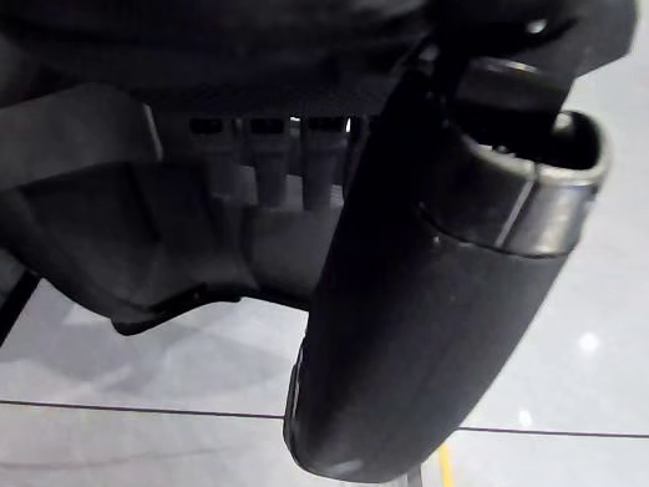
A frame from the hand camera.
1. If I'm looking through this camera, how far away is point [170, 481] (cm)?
72.8
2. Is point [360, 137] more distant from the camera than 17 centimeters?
No.
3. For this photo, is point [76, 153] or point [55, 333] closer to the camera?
point [76, 153]
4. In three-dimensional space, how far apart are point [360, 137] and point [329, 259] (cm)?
7.8
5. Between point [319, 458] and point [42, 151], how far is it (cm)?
45.5
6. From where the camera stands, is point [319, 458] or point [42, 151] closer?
point [319, 458]
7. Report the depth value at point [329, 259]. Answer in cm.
6.8
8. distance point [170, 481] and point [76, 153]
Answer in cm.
63.4
